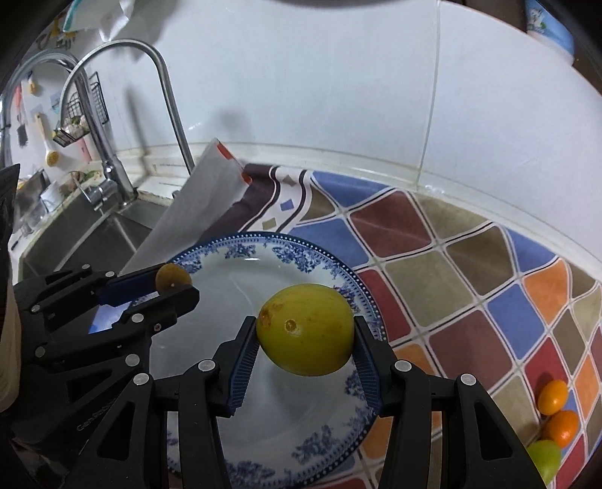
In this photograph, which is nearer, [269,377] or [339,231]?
[269,377]

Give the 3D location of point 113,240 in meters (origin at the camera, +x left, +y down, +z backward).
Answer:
(0.323, -0.031, -0.295)

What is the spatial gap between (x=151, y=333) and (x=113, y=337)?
0.071 feet

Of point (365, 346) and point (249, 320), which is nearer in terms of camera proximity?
point (365, 346)

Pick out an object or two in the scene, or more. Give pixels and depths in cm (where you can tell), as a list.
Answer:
- green fruit (543, 456)
- large yellow-green fruit (306, 334): 9.7 cm
- colourful checked mat (451, 263): 19.9 cm

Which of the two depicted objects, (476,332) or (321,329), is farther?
(476,332)

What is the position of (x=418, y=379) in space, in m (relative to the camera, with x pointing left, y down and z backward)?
(-0.040, 0.042, -0.066)

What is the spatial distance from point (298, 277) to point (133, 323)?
0.132 m

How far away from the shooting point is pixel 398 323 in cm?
16.5

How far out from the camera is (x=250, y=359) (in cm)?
9.4

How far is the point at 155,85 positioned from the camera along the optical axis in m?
0.240

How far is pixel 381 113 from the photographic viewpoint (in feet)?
0.596

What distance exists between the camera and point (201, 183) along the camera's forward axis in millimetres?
220

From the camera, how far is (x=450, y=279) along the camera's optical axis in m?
0.188

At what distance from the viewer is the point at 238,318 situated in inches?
6.80

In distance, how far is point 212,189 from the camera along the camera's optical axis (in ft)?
0.771

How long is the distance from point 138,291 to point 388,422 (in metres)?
0.189
